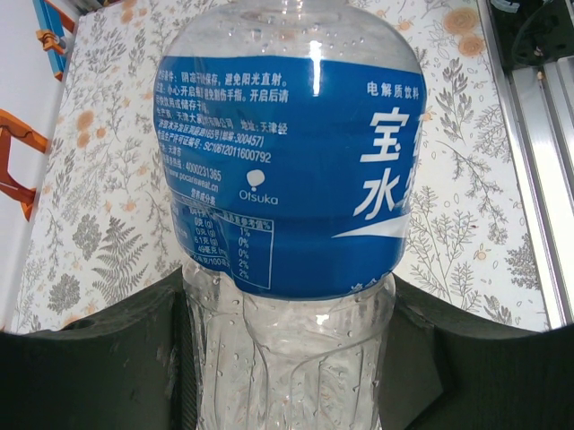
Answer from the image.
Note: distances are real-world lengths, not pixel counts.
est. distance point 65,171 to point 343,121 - 66.2cm
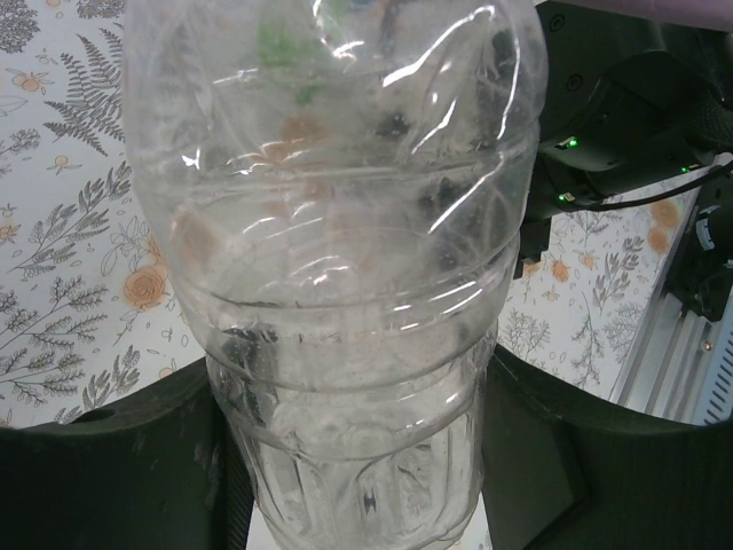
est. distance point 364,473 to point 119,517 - 3.7cm
